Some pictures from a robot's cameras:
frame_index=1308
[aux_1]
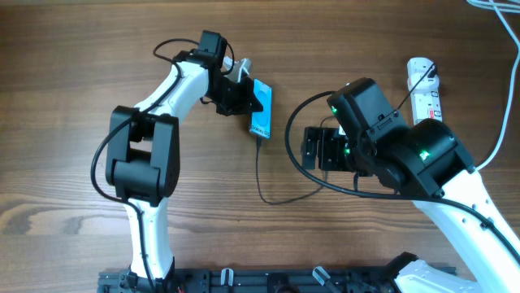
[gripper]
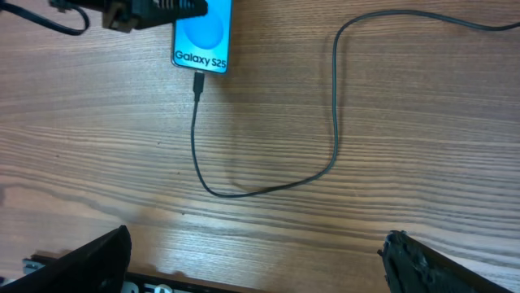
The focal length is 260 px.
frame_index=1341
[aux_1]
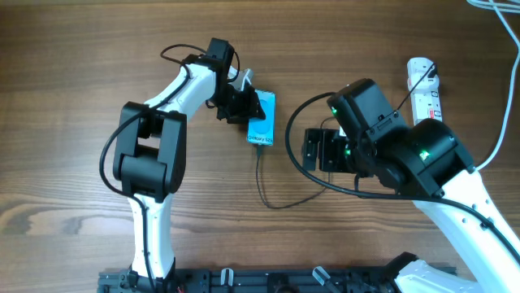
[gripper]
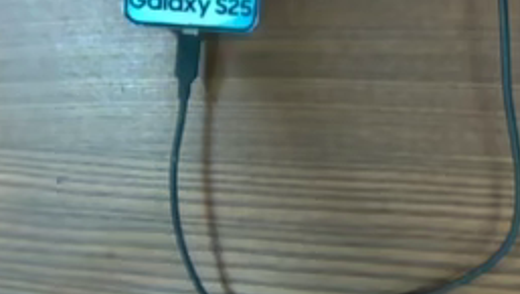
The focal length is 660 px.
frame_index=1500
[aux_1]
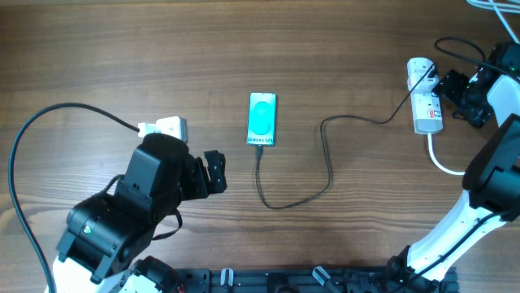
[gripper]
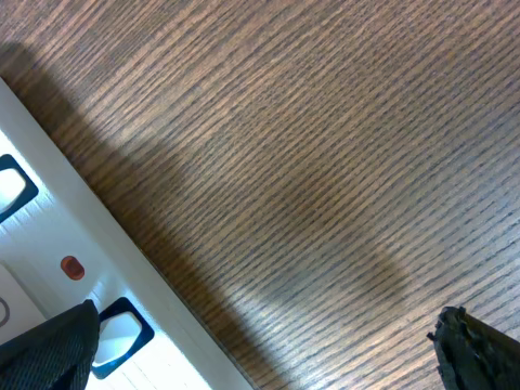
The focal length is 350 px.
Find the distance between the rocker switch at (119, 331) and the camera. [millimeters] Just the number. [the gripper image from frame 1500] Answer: 103
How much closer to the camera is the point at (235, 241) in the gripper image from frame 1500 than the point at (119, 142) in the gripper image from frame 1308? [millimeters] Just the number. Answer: 295
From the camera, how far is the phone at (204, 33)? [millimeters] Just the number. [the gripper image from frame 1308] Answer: 310
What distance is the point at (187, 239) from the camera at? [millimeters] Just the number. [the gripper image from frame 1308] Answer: 394
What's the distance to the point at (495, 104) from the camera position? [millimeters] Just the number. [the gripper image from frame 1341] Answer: 318
